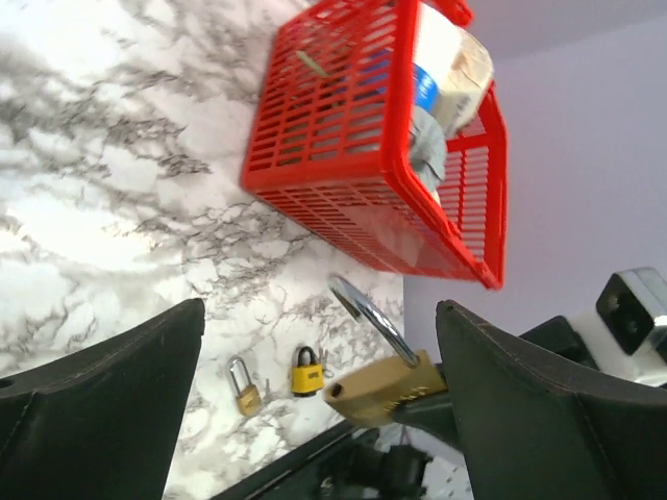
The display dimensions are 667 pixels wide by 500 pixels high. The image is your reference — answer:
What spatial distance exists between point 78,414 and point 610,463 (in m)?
0.091

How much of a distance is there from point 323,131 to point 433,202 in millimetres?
140

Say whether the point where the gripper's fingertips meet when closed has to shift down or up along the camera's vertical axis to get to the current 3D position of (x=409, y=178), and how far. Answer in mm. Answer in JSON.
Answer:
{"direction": "up", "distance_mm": 86}

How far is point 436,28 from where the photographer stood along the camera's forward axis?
0.428m

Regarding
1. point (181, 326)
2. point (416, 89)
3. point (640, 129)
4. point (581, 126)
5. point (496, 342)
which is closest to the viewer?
point (496, 342)

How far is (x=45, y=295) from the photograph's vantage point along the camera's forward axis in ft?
1.080

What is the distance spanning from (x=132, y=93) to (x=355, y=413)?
14.37 inches

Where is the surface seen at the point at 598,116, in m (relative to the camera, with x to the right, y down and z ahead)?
(0.501, -0.265, 0.771)

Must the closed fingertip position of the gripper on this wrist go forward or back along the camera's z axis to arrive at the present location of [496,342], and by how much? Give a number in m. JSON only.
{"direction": "back", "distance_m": 0.050}

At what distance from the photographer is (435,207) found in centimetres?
41.2

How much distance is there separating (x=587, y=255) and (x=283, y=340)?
23.66 inches

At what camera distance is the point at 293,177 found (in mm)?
449

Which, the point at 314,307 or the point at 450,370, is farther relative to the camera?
the point at 314,307

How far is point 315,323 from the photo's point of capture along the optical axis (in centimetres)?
64.3

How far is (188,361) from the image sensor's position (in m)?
0.133

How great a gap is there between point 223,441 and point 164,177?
31.0cm

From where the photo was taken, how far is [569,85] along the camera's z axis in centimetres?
79.9

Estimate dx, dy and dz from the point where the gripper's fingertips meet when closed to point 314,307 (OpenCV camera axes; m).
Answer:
(-0.028, 0.064, 0.493)

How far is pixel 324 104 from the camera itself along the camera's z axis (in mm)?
450

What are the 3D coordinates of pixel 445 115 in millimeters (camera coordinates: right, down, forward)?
(151, -194, 563)

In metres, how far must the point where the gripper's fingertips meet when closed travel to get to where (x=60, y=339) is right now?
0.297

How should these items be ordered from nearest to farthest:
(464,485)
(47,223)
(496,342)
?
1. (496,342)
2. (47,223)
3. (464,485)

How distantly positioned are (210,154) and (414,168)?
9.30 inches

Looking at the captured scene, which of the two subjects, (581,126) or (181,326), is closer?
(181,326)

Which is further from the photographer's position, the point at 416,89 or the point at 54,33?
the point at 416,89

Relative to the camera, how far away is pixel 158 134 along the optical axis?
1.381 feet

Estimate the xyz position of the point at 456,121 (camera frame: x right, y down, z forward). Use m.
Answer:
(0.173, -0.191, 0.581)
